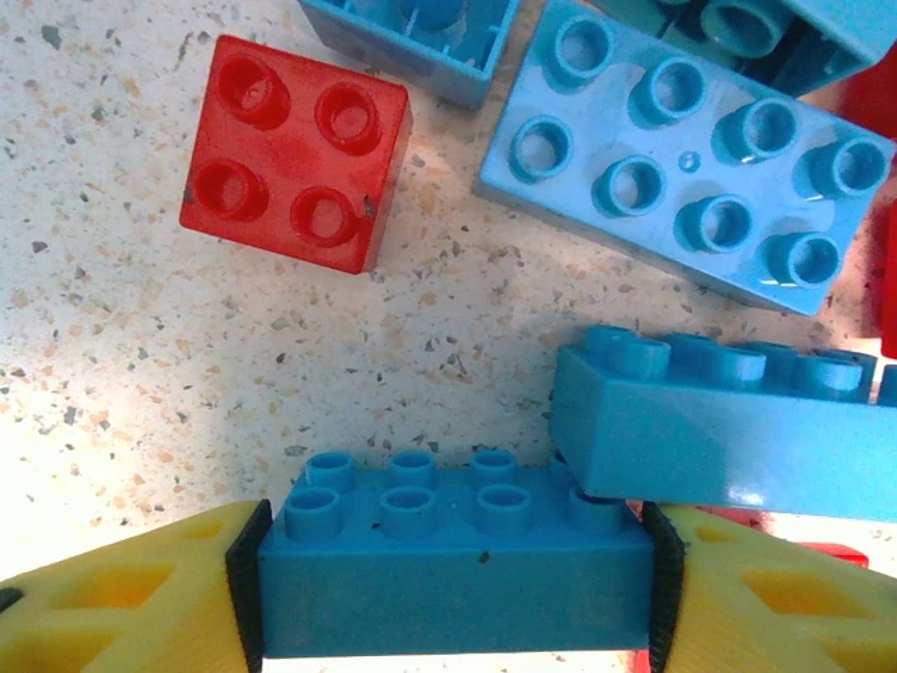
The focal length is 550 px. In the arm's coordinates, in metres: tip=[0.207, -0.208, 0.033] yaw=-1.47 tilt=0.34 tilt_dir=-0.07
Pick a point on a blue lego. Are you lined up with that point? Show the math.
Blue lego: at (631, 140)
Going straight down, the gripper lands at: (455, 536)
Error right in the image ≈ 0.029 m
Error up in the image ≈ 0.065 m
Image right, in the arm's axes = (cos(yaw), sin(yaw)) = (cos(-1.47), sin(-1.47)) = (0.101, -0.995)
Image up, in the arm's axes = (-sin(yaw), cos(yaw)) = (0.995, 0.101)
Move = error right × image right + error up × image up = 0.029 × (0.101, -0.995) + 0.065 × (0.995, 0.101) = (0.068, -0.022) m
Target = tip + move = (0.207, -0.208) + (0.068, -0.022) = (0.275, -0.230) m
Length of the move = √(0.068² + (-0.022)²) = 0.071 m
Lined up (within 0.02 m)? 0.071 ≥ 0.02, so no
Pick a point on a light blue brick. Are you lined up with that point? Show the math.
Light blue brick: at (690, 419)
Going straight down, the gripper lands at: (455, 536)
Error right in the image ≈ 0.035 m
Error up in the image ≈ 0.022 m
Image right, in the arm's axes = (cos(yaw), sin(yaw)) = (cos(-1.47), sin(-1.47)) = (0.101, -0.995)
Image up, in the arm's axes = (-sin(yaw), cos(yaw)) = (0.995, 0.101)
Move = error right × image right + error up × image up = 0.035 × (0.101, -0.995) + 0.022 × (0.995, 0.101) = (0.025, -0.033) m
Target = tip + move = (0.207, -0.208) + (0.025, -0.033) = (0.232, -0.241) m
Length of the move = √(0.025² + (-0.033)²) = 0.041 m
Lined up (within 0.02 m)? 0.041 ≥ 0.02, so no
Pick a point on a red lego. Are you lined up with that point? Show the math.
Red lego: at (300, 136)
Going straight down, the gripper lands at: (455, 536)
Error right in the image ≈ -0.025 m
Error up in the image ≈ 0.066 m
Image right, in the arm's axes = (cos(yaw), sin(yaw)) = (cos(-1.47), sin(-1.47)) = (0.101, -0.995)
Image up, in the arm's axes = (-sin(yaw), cos(yaw)) = (0.995, 0.101)
Move = error right × image right + error up × image up = -0.025 × (0.101, -0.995) + 0.066 × (0.995, 0.101) = (0.063, 0.032) m
Target = tip + move = (0.207, -0.208) + (0.063, 0.032) = (0.270, -0.176) m
Length of the move = √(0.063² + 0.032²) = 0.071 m
Lined up (within 0.02 m)? 0.071 ≥ 0.02, so no
